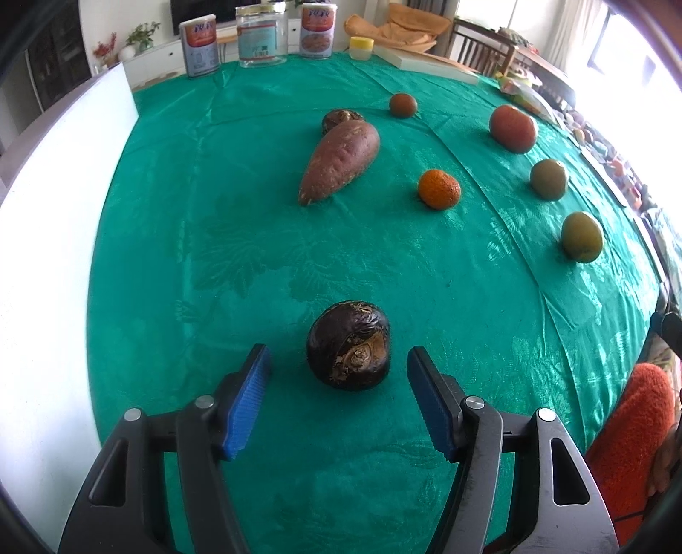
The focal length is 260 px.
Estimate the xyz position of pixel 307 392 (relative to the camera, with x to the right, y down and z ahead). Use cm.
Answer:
(-1.4, 5.1, 11.5)

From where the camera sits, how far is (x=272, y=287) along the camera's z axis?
13.9 cm

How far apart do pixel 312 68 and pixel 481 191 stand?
33.1 centimetres

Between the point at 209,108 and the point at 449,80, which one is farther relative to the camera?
the point at 449,80

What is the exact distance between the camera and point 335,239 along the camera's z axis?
0.157m

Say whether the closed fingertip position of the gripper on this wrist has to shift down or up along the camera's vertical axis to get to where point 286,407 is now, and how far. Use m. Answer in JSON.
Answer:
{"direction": "down", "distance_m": 0.023}

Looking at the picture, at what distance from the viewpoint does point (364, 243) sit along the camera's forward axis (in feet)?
0.516

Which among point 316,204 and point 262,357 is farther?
point 316,204

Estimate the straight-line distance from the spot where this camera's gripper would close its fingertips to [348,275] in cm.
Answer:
4.2

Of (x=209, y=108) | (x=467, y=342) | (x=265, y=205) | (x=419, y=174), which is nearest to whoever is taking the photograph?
(x=467, y=342)

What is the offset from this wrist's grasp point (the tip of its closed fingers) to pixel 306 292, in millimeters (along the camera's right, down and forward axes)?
(-16, -29, 8)

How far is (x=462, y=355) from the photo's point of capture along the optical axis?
5.09 inches

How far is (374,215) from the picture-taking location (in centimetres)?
16.9

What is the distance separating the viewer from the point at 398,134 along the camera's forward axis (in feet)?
0.738

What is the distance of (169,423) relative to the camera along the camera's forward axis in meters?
0.063

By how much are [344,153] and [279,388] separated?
0.138m

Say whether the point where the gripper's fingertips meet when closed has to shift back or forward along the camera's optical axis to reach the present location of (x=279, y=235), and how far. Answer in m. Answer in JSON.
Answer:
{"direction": "forward", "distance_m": 0.024}

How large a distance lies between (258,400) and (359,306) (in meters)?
0.057

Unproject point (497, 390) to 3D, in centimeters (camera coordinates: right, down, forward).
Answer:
(9.1, 6.1, 12.0)

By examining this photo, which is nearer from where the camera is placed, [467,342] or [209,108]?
[467,342]

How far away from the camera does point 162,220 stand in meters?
0.153

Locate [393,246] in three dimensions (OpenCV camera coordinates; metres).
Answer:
(0.034, -0.022, 0.158)

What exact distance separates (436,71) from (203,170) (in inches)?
18.99

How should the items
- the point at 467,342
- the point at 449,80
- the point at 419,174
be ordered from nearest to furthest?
the point at 467,342 < the point at 419,174 < the point at 449,80

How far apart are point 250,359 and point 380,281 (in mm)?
81

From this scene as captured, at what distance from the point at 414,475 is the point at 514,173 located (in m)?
0.294

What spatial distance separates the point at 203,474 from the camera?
4.4cm
